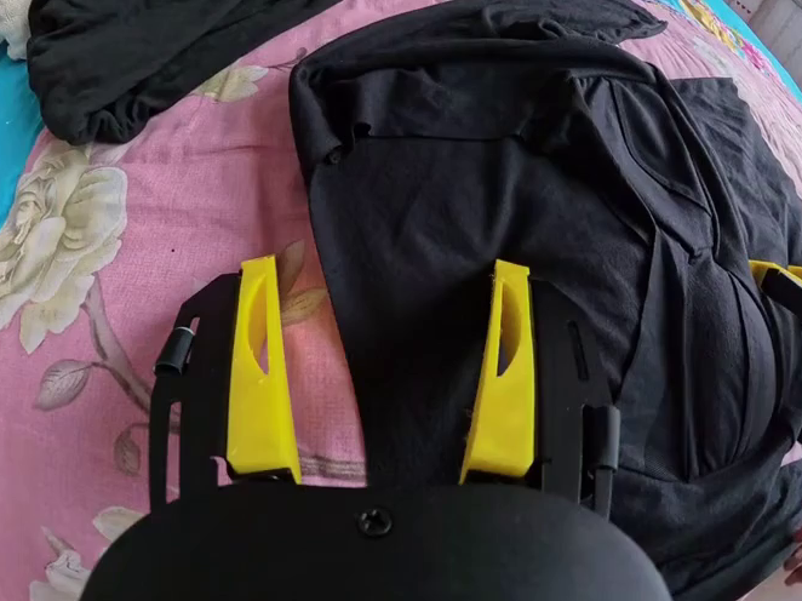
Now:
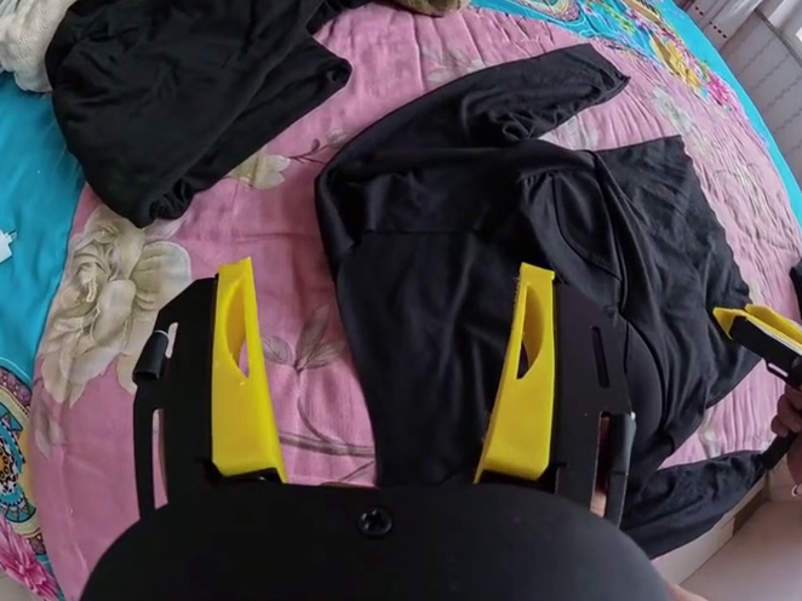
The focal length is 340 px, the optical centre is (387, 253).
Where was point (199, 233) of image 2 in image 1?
[145, 154]
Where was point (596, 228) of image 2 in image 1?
[671, 153]
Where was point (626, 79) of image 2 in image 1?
[664, 23]
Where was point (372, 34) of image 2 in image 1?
out of view
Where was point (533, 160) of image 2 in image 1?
[583, 60]
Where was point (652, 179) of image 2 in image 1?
[713, 119]
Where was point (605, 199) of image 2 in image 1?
[675, 121]
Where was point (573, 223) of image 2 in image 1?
[642, 142]
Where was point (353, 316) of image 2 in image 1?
[334, 245]
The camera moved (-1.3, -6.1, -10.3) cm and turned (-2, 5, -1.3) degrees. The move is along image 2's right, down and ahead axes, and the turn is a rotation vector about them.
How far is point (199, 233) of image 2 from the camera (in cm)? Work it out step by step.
In image 1: (145, 154)
Lens distortion: too large to triangulate
Depth by eye ≈ 28.3 cm
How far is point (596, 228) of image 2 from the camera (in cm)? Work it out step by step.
In image 1: (671, 153)
Lens distortion: too large to triangulate
Depth by eye ≈ 34.3 cm
